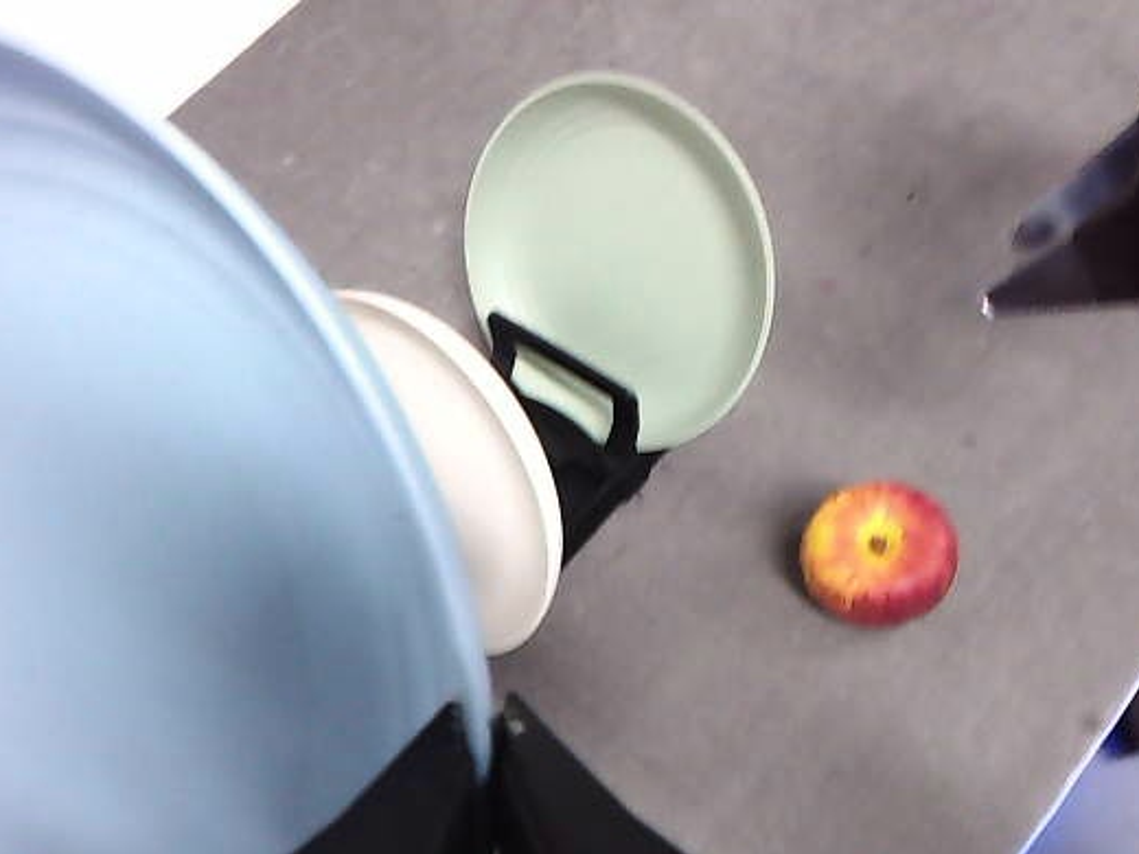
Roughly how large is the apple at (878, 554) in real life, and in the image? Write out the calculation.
Actual size ≈ 7.0 cm
Edge pixels: (878, 482), (878, 625)
Apparent size = 625 - 482 = 143 px
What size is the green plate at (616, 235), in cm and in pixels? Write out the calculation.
Actual size ≈ 19.0 cm
Edge pixels: (489, 143), (761, 350)
Apparent size = √((761 - 489)² + (350 - 143)²) = 342 px
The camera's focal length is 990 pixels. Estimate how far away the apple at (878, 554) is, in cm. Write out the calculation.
Distance = focal length × actual size / apparent size = 990 × 7.0 / 143 = 48.5 cm
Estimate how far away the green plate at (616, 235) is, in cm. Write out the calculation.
Distance = focal length × actual size / apparent size = 990 × 19.0 / 342 = 55.0 cm
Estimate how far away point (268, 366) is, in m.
0.150
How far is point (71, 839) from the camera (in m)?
0.189
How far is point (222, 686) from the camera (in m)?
0.173
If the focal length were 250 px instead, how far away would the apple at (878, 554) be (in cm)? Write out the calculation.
Distance = focal length × actual size / apparent size = 250 × 7.0 / 143 = 12.2 cm
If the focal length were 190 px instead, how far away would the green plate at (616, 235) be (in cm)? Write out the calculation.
Distance = focal length × actual size / apparent size = 190 × 19.0 / 342 = 10.6 cm
